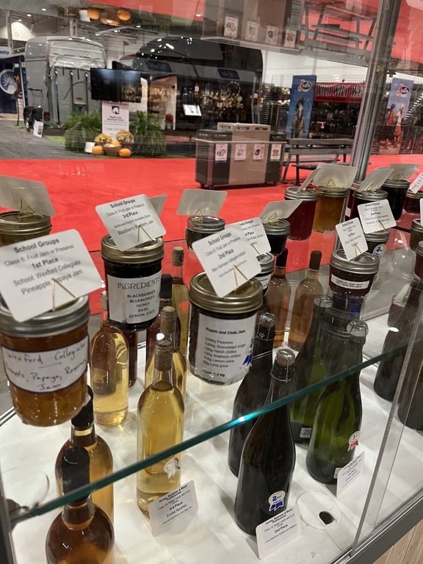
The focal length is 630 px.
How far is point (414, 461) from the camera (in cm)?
119.6
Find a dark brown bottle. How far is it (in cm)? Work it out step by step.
Pixel: (252, 388)
Endpoints: (230, 469), (272, 315)
Apparent size = sqrt((272 - 230)^2 + (469 - 315)^2) = 160 px
True size ≈ 23.5 cm
Distance = focal length * true size / apparent size = 630 * 23.5 / 160 = 92.5 cm
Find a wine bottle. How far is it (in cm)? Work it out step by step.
Pixel: (267, 456)
Endpoints: (252, 534), (288, 350)
Apparent size = sqrt((288 - 252)^2 + (534 - 350)^2) = 187 px
True size ≈ 28.9 cm
Distance = focal length * true size / apparent size = 630 * 28.9 / 187 = 97.4 cm
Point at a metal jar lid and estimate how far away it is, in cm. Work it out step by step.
Pixel: (228, 302)
Endpoints: (189, 292), (262, 300)
Apparent size = sqrt((262 - 189)^2 + (300 - 292)^2) = 73 px
True size ≈ 8.5 cm
Distance = focal length * true size / apparent size = 630 * 8.5 / 73 = 73.4 cm
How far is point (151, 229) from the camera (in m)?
0.813
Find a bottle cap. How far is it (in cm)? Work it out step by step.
Pixel: (75, 468)
Endpoints: (72, 490), (78, 446)
Apparent size = sqrt((78 - 72)^2 + (490 - 446)^2) = 44 px
True size ≈ 4.9 cm
Distance = focal length * true size / apparent size = 630 * 4.9 / 44 = 70.2 cm
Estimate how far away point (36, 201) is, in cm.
87.1
